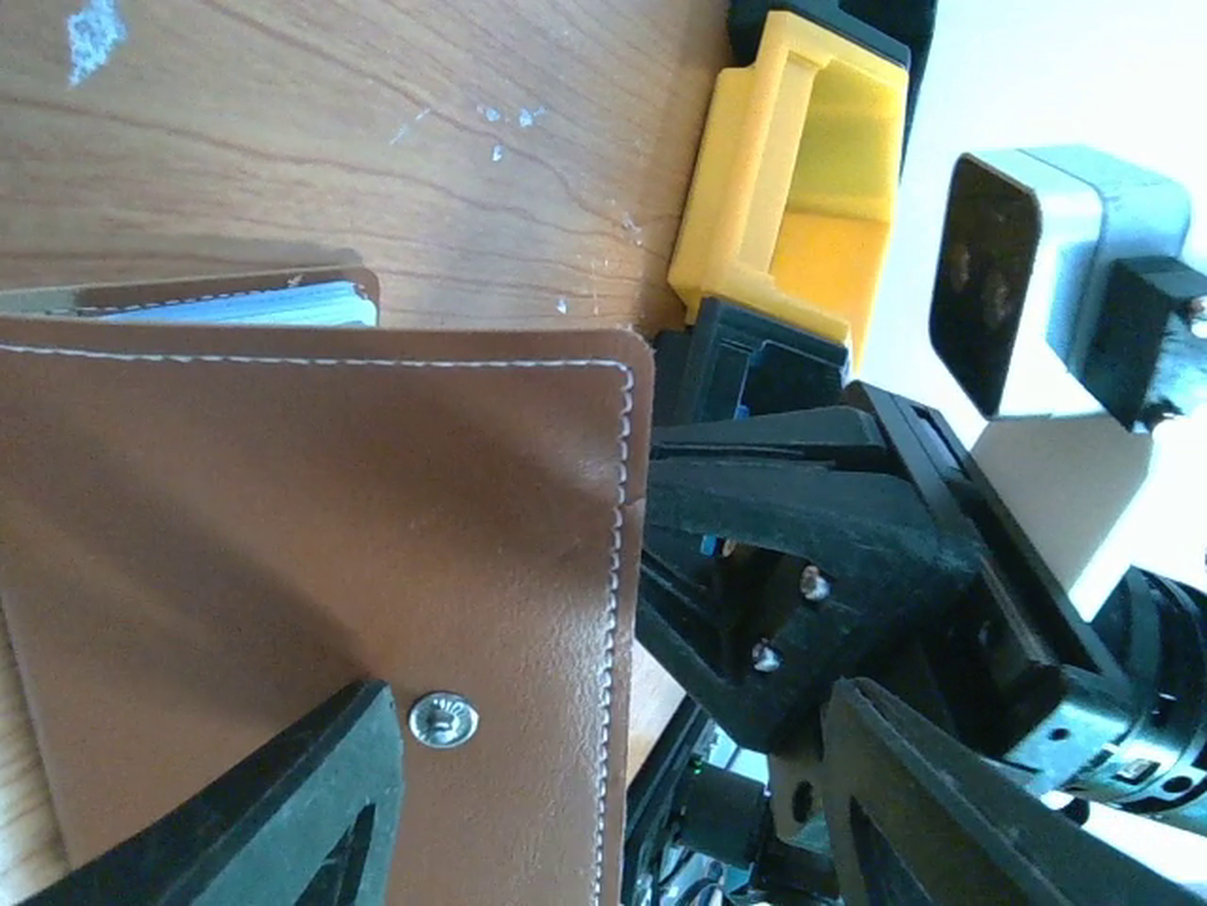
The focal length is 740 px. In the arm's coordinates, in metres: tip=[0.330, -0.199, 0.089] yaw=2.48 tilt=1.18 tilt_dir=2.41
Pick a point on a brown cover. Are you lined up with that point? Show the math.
Brown cover: pixel (253, 518)
Spot straight below the gripper: (589, 719)
Error right in the picture ≈ -0.010 m
Error up in the picture ≈ 0.028 m
Picture right, in the arm's axes = (cos(yaw), sin(yaw)) = (cos(2.48), sin(2.48)) = (-0.789, 0.614)
Picture up, in the arm's axes = (-sin(yaw), cos(yaw)) = (-0.614, -0.789)
Move = error right × picture right + error up × picture up = -0.010 × (-0.789, 0.614) + 0.028 × (-0.614, -0.789) = (-0.009, -0.028) m
Target = tip + move = (0.330, -0.199) + (-0.009, -0.028) = (0.321, -0.227) m
Length of the move = √((-0.009)² + (-0.028)²) = 0.029 m
Lined up (within 0.02 m)? 0.029 ≥ 0.02, so no
